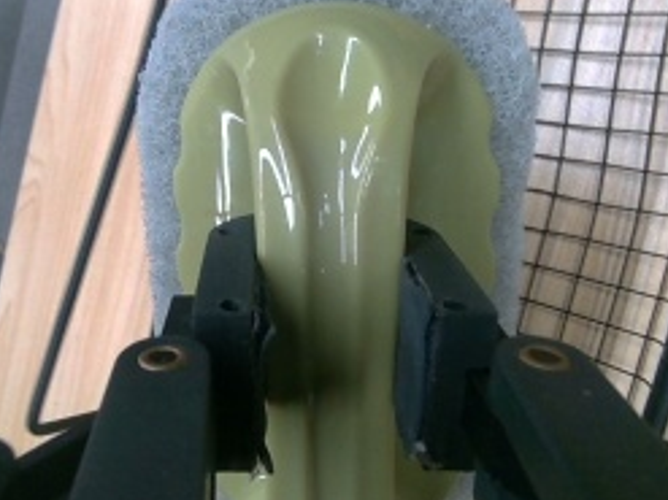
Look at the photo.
Input: What's the length of the vector from the point at (x=361, y=255) to the basket at (x=634, y=112) (cm)? Digits only.
Output: 16.2
Input: distance camera the basket at (x=634, y=112)
(Unit: cm) Digits only.
Output: 20.8
Input: From the scrubber at (x=342, y=139), how far is the point at (x=504, y=347) (cm)? Digits only.
Output: 3.6
